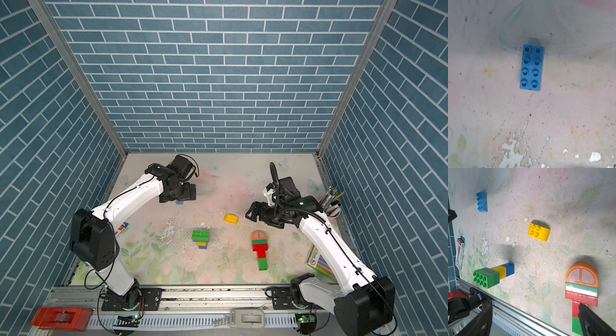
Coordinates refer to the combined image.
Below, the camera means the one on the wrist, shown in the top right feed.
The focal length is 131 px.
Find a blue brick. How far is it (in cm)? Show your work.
Position in the image: (532, 68)
Endpoints: (521, 66), (542, 68)
Size in the image = sqrt((542 - 521)^2 + (68 - 66)^2) = 21 px
Actual size: about 3.2 cm
Depth = focal length * actual size / size in the image = 131 * 3.2 / 21 = 20.0 cm
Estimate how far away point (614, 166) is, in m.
0.236
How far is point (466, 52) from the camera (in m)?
0.220
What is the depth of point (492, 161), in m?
0.239
